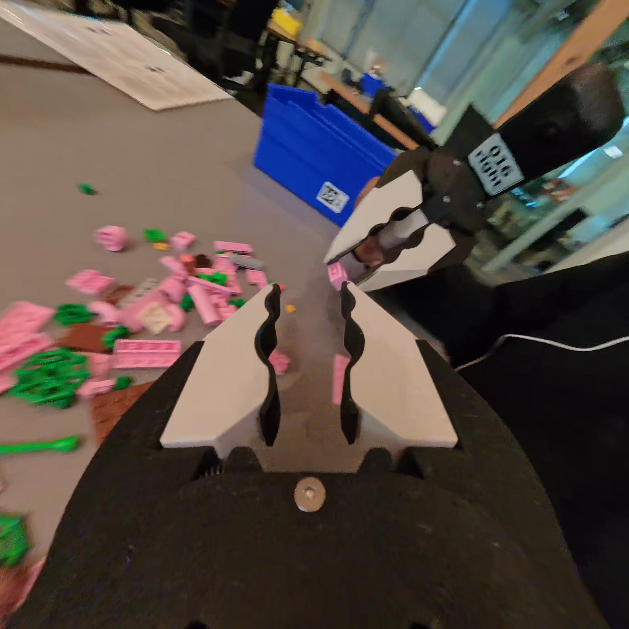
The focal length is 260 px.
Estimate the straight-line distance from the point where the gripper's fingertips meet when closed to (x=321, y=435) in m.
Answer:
0.109

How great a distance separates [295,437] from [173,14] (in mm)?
3070

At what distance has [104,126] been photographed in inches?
11.34

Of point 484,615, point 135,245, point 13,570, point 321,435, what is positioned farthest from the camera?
point 135,245

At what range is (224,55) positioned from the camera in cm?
165.1

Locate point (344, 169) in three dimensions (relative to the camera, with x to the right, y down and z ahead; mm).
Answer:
(42, -204, 371)

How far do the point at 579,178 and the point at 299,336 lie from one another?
6.116 m

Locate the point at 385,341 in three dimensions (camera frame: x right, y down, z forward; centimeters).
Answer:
(2.5, 1.0, 9.4)

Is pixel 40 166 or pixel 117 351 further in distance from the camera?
pixel 40 166

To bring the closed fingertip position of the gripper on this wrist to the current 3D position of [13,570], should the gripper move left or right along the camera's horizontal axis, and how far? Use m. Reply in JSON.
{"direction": "left", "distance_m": 0.106}

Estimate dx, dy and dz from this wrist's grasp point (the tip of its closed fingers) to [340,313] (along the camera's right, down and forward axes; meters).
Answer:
(0.028, 0.013, 0.138)

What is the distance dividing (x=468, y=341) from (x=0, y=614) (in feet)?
1.376

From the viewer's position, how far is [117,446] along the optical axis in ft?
0.202

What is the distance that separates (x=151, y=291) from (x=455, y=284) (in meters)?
0.335

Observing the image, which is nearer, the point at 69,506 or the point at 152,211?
the point at 69,506

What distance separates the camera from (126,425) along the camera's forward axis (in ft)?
0.218

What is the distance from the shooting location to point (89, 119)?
282mm

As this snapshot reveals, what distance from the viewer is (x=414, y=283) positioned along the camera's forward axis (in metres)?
0.349

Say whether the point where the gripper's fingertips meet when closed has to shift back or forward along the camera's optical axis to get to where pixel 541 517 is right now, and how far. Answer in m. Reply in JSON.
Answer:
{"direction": "back", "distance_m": 0.102}

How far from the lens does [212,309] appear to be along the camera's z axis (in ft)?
0.636

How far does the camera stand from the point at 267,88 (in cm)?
342.7

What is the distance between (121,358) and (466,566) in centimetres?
17.4

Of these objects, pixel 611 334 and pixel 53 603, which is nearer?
pixel 53 603

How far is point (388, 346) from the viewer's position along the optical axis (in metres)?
0.092

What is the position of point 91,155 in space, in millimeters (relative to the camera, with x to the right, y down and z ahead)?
(-212, -151, 250)

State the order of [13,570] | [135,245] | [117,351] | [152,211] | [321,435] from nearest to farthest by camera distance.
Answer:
[13,570], [117,351], [321,435], [135,245], [152,211]

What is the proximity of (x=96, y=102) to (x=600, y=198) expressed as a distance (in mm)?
4888
